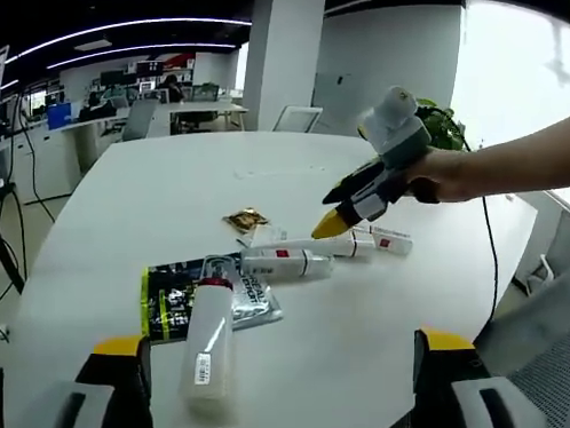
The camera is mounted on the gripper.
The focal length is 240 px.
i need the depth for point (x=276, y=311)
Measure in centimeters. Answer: 26.0 cm, roughly.
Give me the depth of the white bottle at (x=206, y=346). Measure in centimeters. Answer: Looks like 17.1 cm.
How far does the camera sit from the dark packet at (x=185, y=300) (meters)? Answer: Somewhere near 0.252 m.
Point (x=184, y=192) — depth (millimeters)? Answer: 496 mm.
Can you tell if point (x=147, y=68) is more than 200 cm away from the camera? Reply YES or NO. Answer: YES.
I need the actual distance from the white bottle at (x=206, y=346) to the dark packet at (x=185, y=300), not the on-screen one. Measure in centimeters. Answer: roughly 9.6 cm
